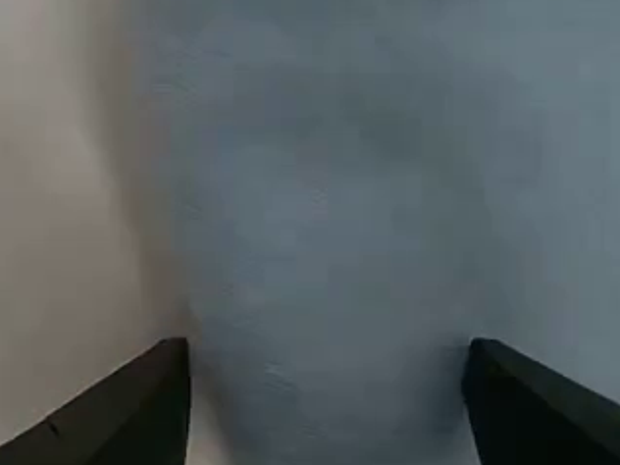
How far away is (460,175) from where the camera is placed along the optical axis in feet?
0.381

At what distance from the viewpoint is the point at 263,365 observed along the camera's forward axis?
113mm

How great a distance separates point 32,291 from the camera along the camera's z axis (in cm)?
10.4

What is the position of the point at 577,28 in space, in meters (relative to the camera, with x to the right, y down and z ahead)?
(0.048, -0.037, 0.119)

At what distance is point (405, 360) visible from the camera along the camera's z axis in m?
0.116

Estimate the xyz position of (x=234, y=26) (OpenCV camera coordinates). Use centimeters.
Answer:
(-1.3, -3.5, 10.9)

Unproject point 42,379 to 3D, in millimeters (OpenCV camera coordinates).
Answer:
(-46, 25, 104)

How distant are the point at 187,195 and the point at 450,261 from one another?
0.049 metres

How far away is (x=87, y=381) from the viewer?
0.106 m

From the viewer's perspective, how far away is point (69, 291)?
10.6 cm

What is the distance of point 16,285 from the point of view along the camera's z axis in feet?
0.337

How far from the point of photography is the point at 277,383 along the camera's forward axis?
0.371ft

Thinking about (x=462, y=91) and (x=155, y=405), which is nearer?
(x=155, y=405)

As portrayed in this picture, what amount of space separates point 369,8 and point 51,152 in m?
0.059

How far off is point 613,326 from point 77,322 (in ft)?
0.320

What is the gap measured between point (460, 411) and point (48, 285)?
77mm

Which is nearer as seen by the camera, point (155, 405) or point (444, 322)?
point (155, 405)

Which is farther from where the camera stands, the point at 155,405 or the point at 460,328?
the point at 460,328

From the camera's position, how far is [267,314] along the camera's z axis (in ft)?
0.368

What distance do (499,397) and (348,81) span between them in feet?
0.189

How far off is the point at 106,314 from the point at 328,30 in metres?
0.062
